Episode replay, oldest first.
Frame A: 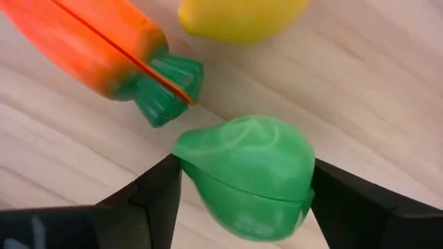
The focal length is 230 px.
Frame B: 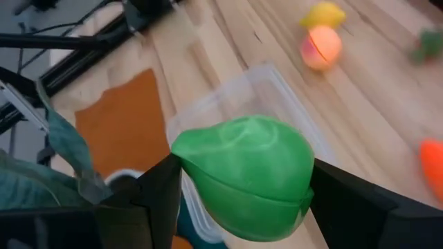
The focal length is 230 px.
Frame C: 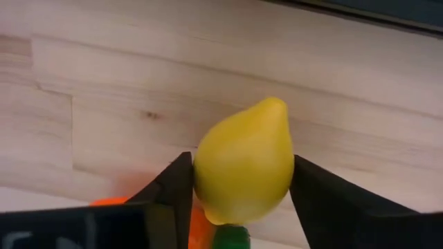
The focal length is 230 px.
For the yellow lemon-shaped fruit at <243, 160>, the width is 4.2 cm.
